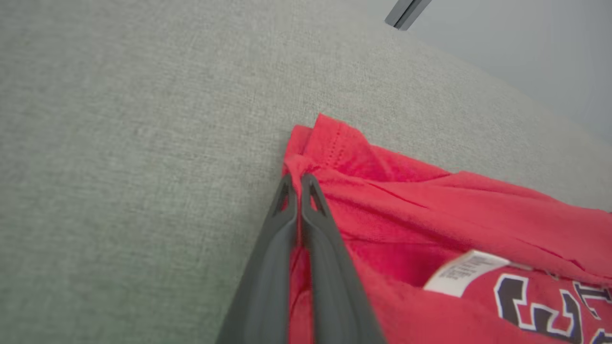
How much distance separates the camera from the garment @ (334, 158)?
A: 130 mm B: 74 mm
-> A
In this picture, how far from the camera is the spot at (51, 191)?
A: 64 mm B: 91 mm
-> B
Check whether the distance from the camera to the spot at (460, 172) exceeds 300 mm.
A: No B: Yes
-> A
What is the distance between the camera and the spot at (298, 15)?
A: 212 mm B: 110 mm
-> A
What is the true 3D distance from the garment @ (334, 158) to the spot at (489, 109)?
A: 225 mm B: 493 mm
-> A
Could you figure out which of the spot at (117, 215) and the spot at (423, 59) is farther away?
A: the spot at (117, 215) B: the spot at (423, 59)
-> B
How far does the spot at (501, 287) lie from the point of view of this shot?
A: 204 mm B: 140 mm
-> B
